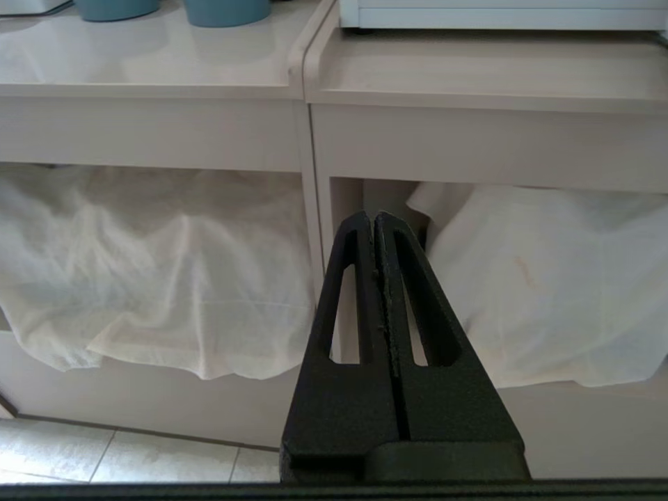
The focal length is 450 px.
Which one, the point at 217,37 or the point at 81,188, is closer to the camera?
the point at 217,37

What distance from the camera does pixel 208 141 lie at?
50.5cm

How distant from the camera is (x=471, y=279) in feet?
2.31

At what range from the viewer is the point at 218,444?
1092 millimetres

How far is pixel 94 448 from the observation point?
1104 millimetres

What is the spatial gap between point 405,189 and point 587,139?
34.5 centimetres

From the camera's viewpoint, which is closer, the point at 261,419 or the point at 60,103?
the point at 60,103

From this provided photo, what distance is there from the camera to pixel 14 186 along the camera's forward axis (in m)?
0.87

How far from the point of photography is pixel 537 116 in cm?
42.6

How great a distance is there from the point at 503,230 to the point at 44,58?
0.64m

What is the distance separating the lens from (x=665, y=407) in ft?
2.40

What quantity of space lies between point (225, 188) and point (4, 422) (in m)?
0.94

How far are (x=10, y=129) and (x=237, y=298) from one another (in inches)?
16.07

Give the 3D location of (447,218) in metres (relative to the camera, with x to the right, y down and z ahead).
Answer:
(0.170, -0.048, 0.676)

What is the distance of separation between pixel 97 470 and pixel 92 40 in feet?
3.17

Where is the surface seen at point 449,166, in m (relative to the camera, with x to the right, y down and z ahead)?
(0.122, -0.090, 0.481)

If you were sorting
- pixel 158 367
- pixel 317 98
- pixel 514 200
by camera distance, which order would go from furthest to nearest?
1. pixel 158 367
2. pixel 514 200
3. pixel 317 98

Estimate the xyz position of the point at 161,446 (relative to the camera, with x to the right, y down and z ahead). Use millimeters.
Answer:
(-424, 480, 1099)

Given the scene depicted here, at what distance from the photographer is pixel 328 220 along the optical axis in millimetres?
562

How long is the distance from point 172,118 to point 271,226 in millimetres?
304

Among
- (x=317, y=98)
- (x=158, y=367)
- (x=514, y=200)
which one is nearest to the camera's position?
(x=317, y=98)

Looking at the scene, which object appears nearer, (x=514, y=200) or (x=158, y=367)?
(x=514, y=200)

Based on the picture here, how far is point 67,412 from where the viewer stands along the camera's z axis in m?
1.10
